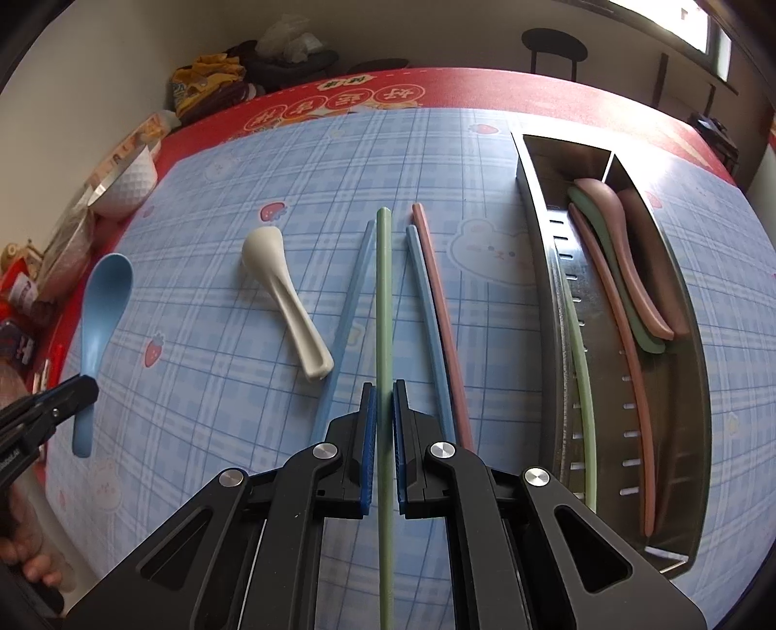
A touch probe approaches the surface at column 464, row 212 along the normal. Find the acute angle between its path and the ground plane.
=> 90 degrees
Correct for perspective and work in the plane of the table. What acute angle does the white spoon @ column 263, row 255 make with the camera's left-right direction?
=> 63 degrees
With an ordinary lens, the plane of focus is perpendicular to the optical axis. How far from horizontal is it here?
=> 29 degrees
